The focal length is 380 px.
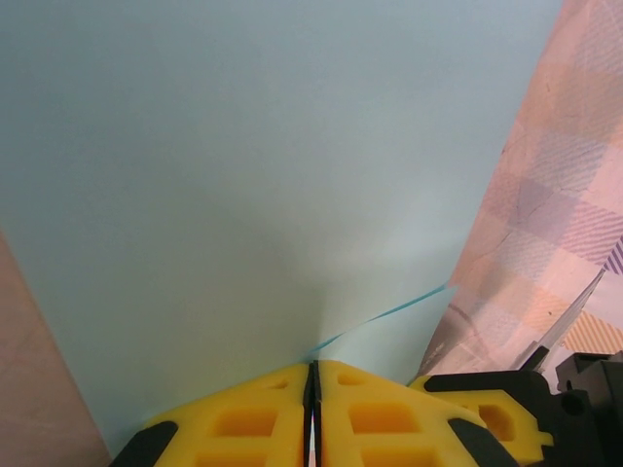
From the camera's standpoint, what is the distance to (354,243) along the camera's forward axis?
81 millimetres

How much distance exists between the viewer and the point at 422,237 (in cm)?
10.1

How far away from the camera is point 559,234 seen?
0.722 ft

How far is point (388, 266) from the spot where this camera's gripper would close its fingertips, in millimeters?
34

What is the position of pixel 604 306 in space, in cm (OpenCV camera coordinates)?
(47.9, 11.6, 60.6)

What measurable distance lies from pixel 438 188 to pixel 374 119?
3.6 cm

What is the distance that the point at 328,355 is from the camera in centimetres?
9.7

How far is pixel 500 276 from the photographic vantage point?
175mm

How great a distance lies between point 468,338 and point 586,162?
0.337 ft

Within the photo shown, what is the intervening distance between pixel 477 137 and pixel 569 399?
0.09 m

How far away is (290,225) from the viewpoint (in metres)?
0.07

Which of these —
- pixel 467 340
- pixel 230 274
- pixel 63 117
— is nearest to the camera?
pixel 63 117

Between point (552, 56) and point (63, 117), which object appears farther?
point (552, 56)

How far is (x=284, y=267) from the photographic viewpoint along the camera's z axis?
0.229ft

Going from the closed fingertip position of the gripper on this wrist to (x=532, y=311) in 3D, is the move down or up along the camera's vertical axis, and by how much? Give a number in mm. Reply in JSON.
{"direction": "down", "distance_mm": 24}

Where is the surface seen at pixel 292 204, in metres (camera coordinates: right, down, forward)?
(-0.002, -0.005, 0.064)

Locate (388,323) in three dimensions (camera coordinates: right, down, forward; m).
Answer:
(0.024, 0.025, 0.110)

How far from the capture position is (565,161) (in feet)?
0.52

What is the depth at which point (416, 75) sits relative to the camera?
0.07 metres

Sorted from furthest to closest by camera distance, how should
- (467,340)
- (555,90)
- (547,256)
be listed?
(547,256) > (467,340) > (555,90)

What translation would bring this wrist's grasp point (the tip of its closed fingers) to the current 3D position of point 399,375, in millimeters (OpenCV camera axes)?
(32, 15, 42)

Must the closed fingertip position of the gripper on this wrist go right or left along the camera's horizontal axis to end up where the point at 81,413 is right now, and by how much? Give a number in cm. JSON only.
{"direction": "left", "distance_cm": 3.3}

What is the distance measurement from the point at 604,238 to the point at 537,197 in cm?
30.7

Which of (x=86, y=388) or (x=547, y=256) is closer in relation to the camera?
(x=86, y=388)

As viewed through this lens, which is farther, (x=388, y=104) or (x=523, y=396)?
(x=523, y=396)

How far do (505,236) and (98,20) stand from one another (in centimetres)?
15.3

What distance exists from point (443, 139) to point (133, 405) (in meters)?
0.08
